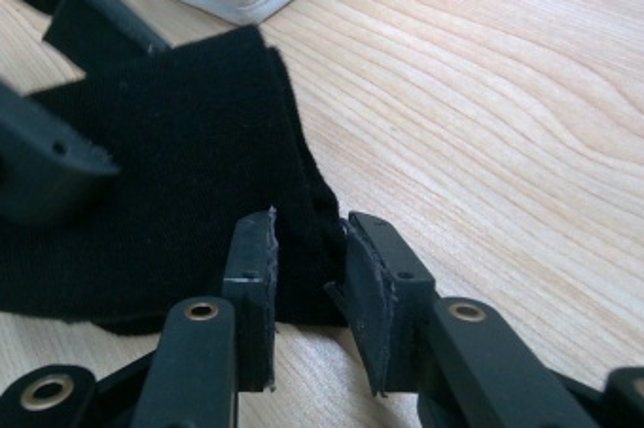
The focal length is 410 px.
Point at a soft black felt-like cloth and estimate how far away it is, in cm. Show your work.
Pixel: (188, 110)
Endpoints: (136, 60), (149, 329)
Span in pixels = sqrt((149 - 136)**2 + (329 - 60)**2) = 269 px
Actual span ~ 6.8 cm
Distance from the camera = focal length * actual span / span in pixels = 410 * 6.8 / 269 = 10.4 cm
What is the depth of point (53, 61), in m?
0.210
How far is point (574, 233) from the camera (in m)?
0.117
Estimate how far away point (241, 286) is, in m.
0.070
